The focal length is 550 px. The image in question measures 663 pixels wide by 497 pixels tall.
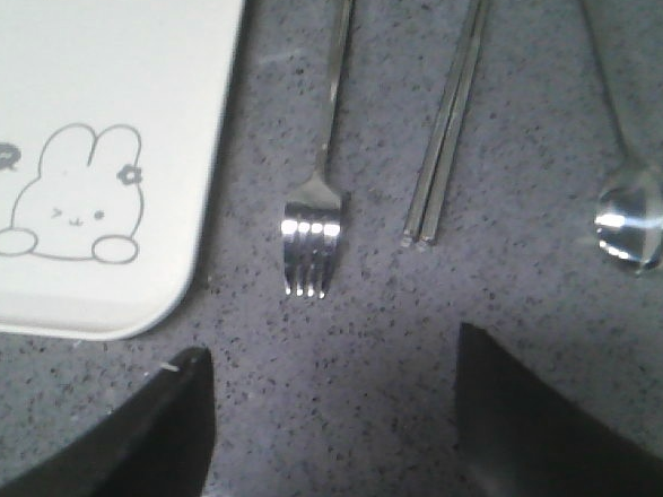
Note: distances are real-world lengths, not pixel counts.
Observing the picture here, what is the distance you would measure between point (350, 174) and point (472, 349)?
156 mm

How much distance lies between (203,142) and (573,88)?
0.582 feet

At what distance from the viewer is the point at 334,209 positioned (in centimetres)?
24.3

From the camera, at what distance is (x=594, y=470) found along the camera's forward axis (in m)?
0.070

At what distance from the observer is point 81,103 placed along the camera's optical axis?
27.3 centimetres

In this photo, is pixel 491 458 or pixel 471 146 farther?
pixel 471 146

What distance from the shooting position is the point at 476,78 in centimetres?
27.0

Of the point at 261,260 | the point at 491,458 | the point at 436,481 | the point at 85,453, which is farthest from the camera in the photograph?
the point at 261,260

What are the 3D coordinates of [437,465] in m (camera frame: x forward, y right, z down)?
(0.210, 0.039, 0.080)

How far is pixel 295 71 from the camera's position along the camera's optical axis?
0.907 ft

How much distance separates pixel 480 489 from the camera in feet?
0.676

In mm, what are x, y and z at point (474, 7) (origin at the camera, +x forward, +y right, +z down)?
(285, 74, -124)

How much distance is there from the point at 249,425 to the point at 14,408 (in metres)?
0.094

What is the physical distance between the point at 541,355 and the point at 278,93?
16.8 cm

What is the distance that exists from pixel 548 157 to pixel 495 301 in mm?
73

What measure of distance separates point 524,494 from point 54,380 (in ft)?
0.656

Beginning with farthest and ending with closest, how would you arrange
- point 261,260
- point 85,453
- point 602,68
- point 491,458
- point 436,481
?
point 602,68
point 261,260
point 436,481
point 491,458
point 85,453

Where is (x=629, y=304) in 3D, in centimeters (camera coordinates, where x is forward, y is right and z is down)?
(22.7, 12.0, 2.2)

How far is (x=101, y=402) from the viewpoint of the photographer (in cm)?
22.3

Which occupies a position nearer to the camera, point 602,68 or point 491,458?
point 491,458

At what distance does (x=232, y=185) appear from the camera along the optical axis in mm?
255

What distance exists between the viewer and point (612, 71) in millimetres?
268

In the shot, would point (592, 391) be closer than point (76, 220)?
Yes
